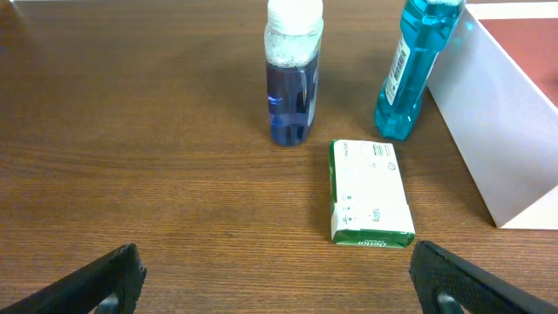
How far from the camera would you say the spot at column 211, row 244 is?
22.2 cm

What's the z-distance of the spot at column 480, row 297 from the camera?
6.4 cm

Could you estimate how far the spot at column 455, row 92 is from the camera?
28.2 cm

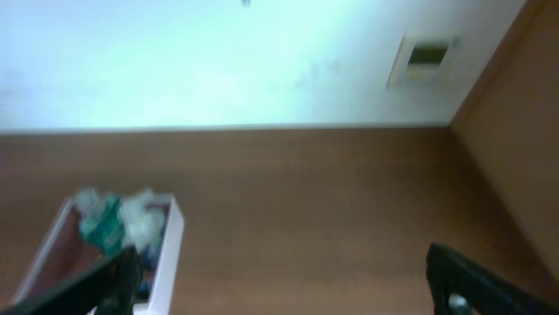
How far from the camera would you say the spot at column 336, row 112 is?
77.0 cm

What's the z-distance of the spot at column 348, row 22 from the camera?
58.7 cm

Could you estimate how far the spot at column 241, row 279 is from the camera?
52.0 cm

